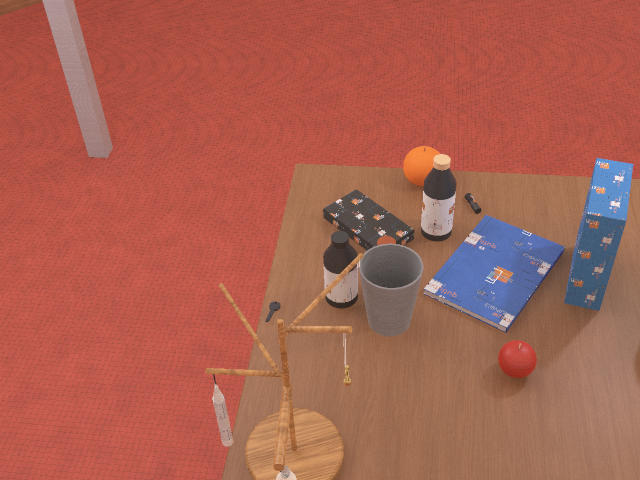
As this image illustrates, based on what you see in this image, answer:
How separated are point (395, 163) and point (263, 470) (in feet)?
6.087

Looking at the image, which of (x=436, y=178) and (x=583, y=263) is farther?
(x=436, y=178)

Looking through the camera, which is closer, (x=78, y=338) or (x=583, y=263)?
(x=583, y=263)

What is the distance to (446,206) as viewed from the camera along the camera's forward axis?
1.464 metres

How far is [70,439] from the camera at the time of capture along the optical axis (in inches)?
82.32

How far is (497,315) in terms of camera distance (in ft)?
4.479

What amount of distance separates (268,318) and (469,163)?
165.0 cm

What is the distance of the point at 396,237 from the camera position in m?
1.497

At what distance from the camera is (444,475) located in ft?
3.821

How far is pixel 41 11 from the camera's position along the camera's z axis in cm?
384.4

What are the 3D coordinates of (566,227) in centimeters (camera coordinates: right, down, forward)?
(47.2, -2.4, 153.6)

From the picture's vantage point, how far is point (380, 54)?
11.267ft

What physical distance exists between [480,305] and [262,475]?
18.93 inches

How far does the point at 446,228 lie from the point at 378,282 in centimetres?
37.3

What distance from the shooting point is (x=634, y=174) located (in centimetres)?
278.5

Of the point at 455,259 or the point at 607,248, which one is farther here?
the point at 455,259

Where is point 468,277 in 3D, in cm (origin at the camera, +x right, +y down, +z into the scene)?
(26.5, 6.7, 143.3)
